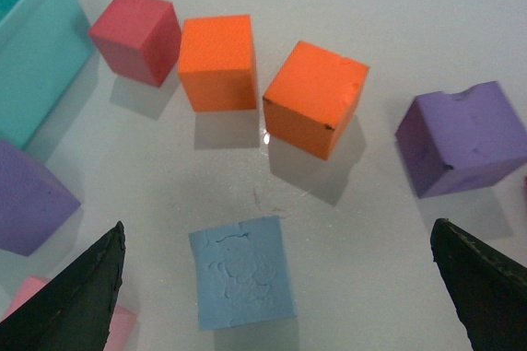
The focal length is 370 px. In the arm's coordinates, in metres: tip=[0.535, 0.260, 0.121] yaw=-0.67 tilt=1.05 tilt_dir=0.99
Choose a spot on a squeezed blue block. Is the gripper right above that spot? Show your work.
Squeezed blue block: pixel (241, 266)
Going straight down, the gripper lands at: (277, 297)
Offset right in the picture ~ -0.021 m
Offset up in the picture ~ 0.019 m
Picture right, in the arm's axes = (cos(yaw), sin(yaw)) = (cos(-0.67), sin(-0.67)) = (0.784, -0.621)
Picture up, in the arm's axes = (-sin(yaw), cos(yaw)) = (0.621, 0.784)
Move = offset right * picture right + offset up * picture up = -0.021 * (0.784, -0.621) + 0.019 * (0.621, 0.784) = (-0.005, 0.028) m
Target = tip + move = (0.535, 0.260) + (-0.005, 0.028) = (0.530, 0.288) m
Distance to move = sqrt((-0.005)**2 + 0.028**2) = 0.028 m
Lined up (within 0.02 m)? 0.028 >= 0.02, so no
